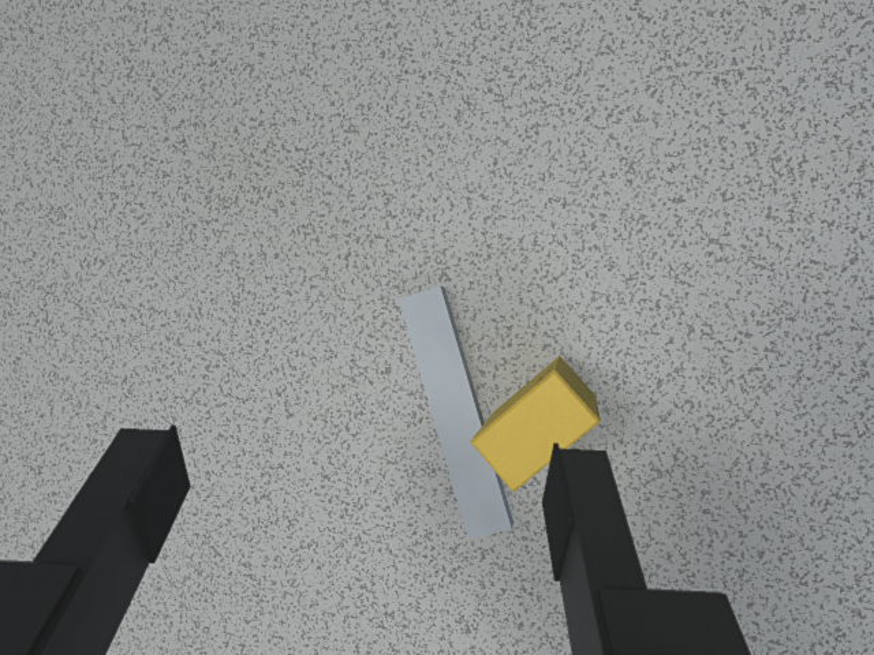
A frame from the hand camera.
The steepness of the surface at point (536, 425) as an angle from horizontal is 0°.
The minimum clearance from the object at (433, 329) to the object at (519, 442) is 4 millimetres.
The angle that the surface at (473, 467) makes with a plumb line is 90°.
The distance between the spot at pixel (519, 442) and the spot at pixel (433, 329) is 62 millimetres.
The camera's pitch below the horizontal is 77°.
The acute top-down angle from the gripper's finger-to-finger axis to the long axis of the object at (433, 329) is 70°.
